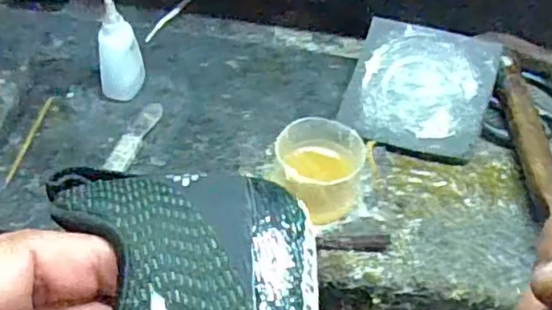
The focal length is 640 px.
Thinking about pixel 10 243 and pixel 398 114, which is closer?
pixel 10 243

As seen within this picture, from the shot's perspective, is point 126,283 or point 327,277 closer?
point 126,283

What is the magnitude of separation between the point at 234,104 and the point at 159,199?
38.5cm

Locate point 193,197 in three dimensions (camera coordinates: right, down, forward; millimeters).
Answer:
(-25, 13, 191)

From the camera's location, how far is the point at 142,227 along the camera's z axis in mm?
180

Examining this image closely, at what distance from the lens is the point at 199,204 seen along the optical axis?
188 mm

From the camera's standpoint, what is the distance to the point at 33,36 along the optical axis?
0.61m

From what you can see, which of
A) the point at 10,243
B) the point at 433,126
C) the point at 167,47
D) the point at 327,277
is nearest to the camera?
the point at 10,243

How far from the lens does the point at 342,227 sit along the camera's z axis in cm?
47.9

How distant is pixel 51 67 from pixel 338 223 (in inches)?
12.10

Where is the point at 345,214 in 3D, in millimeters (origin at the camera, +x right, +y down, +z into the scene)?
(54, 46, 488)

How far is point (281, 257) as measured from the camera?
180 mm

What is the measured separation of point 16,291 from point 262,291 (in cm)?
6.4

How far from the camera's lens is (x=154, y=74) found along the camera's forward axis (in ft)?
1.95

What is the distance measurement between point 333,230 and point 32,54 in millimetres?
327

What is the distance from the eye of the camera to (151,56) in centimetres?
61.0

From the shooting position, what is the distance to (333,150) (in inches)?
19.51

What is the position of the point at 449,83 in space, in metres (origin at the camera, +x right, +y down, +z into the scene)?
(0.149, -0.061, 0.546)

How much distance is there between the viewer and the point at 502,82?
1.817 feet

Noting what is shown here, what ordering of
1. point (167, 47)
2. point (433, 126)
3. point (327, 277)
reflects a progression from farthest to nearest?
point (167, 47) > point (433, 126) > point (327, 277)

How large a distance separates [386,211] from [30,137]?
30.2 cm

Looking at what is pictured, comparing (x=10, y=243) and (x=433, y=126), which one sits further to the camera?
(x=433, y=126)

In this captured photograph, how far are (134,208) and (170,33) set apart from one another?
471mm
